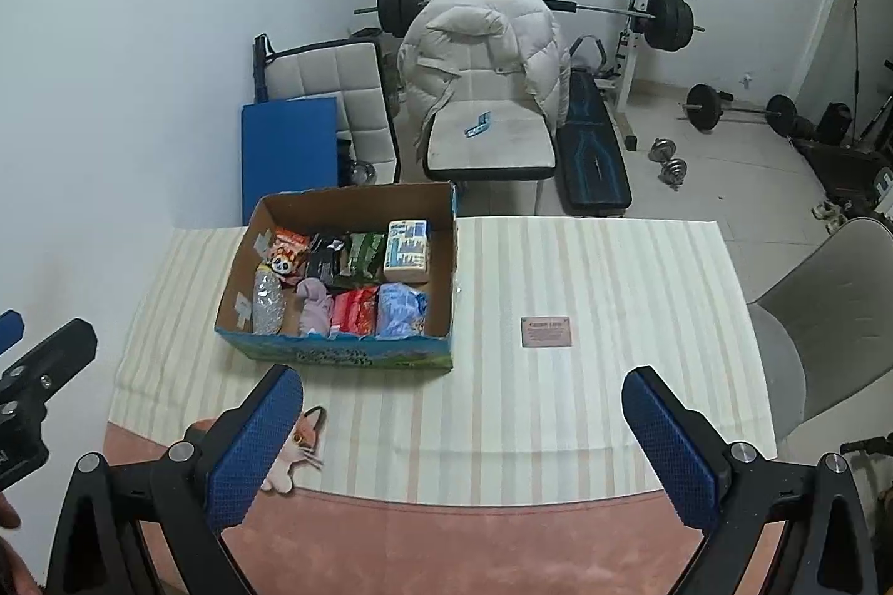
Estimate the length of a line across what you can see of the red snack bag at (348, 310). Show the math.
Actual size ≈ 6.6 cm
Edges: (332, 309), (376, 312)
Apparent size = √((376 - 332)² + (312 - 309)²) = 44 px
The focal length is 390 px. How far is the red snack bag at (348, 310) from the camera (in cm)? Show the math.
Depth = focal length · actual size / apparent size = 390 · 6.6 / 44 = 58.5 cm
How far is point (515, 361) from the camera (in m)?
0.54
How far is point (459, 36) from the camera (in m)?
1.21
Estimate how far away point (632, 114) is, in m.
2.04
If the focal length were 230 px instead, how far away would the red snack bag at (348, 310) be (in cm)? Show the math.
Depth = focal length · actual size / apparent size = 230 · 6.6 / 44 = 34.5 cm
